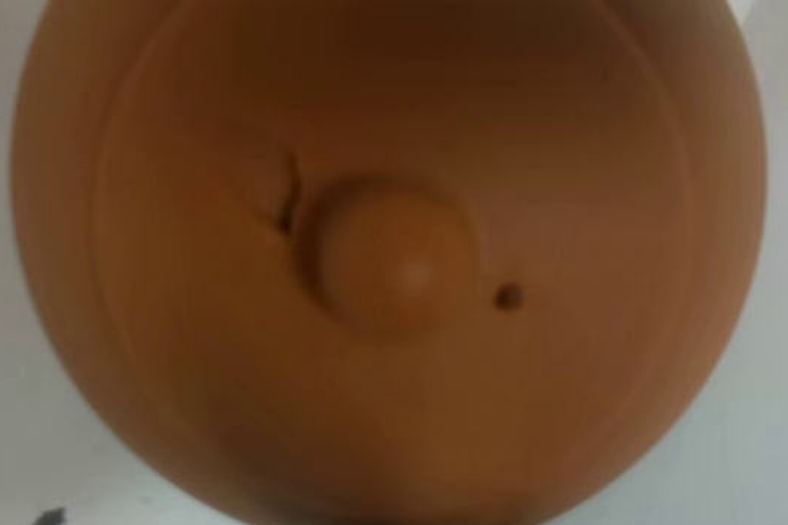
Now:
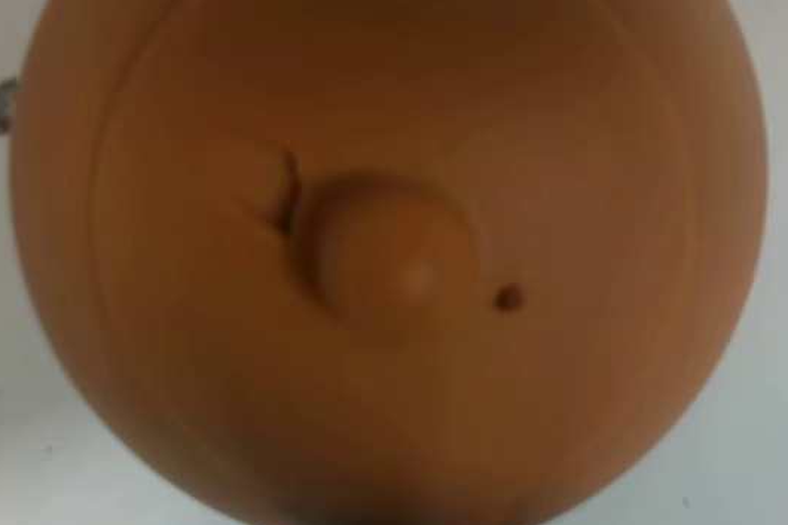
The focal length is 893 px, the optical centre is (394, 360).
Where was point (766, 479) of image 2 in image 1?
out of view
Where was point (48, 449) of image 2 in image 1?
[144, 500]
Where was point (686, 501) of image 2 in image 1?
out of view
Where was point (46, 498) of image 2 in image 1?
out of view
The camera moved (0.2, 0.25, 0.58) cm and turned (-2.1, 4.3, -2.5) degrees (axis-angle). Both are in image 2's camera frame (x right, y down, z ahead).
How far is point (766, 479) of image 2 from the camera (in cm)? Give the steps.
In image 1: out of view, so can't triangulate
Estimated depth ≈ 39.8 cm
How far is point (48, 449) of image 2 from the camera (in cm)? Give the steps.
In image 1: (144, 500)
Lens distortion: small
Without the rotation = (144, 500) rotated by (2.1, -4.3, 2.5) degrees = (66, 457)
Parallax in x = 66 - 48 = 18 px
Pixels from centre = 66 - 394 = -328 px
Depth = (focal length × move right - pixels from centre × move ahead) / parallax = (893 × 0.2 - (-328) × 0.58) / 18 = (178.6 - (-190.24)) / 18 = 368.84 / 18 = 20.5 cm
